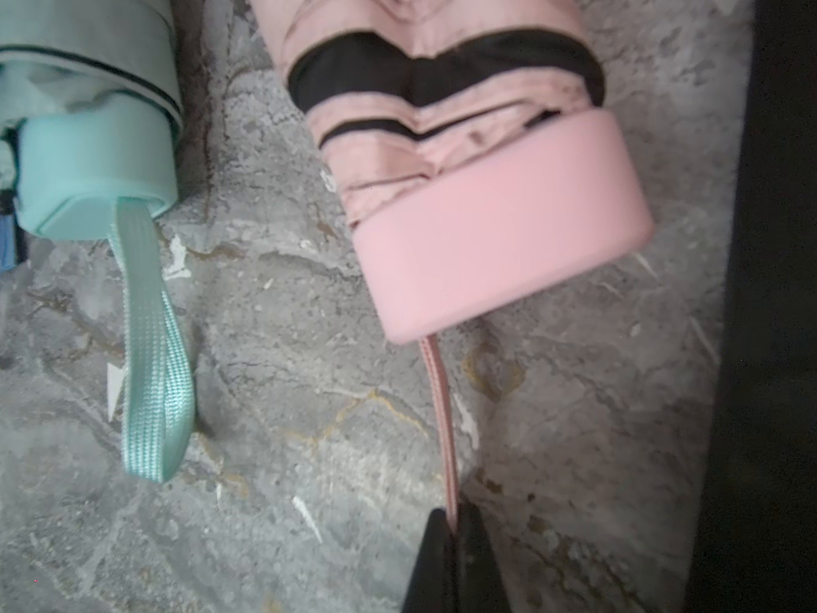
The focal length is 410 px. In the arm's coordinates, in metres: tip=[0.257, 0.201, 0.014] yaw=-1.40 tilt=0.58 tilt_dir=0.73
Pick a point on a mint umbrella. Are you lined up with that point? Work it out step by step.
Mint umbrella: at (55, 66)
Where the gripper would land: (467, 521)
Offset right in the image: about -0.087 m
Offset up in the image: about 0.100 m
Image right, in the arm's axes = (cos(yaw), sin(yaw)) = (cos(-1.40), sin(-1.40)) = (0.170, -0.985)
Image up, in the arm's axes = (-sin(yaw), cos(yaw)) = (0.985, 0.170)
Move = offset right * image right + offset up * image up = -0.087 * (0.170, -0.985) + 0.100 * (0.985, 0.170) = (0.084, 0.103) m
New position = tip + move = (0.257, 0.201) + (0.084, 0.103) = (0.341, 0.304) m
Distance to move = sqrt(0.084^2 + 0.103^2) = 0.133 m
Lined up (within 0.02 m)? 0.133 >= 0.02, so no
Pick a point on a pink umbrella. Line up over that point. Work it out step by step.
Pink umbrella: at (464, 148)
Where the gripper would land: (467, 521)
Offset right in the image: about 0.010 m
Offset up in the image: about 0.074 m
Image right, in the arm's axes = (cos(yaw), sin(yaw)) = (cos(-1.40), sin(-1.40)) = (0.170, -0.985)
Image up, in the arm's axes = (-sin(yaw), cos(yaw)) = (0.985, 0.170)
Move = offset right * image right + offset up * image up = 0.010 * (0.170, -0.985) + 0.074 * (0.985, 0.170) = (0.075, 0.003) m
New position = tip + move = (0.257, 0.201) + (0.075, 0.003) = (0.332, 0.204) m
Distance to move = sqrt(0.075^2 + 0.003^2) = 0.075 m
Already lined up (within 0.02 m)? 0.075 >= 0.02, so no
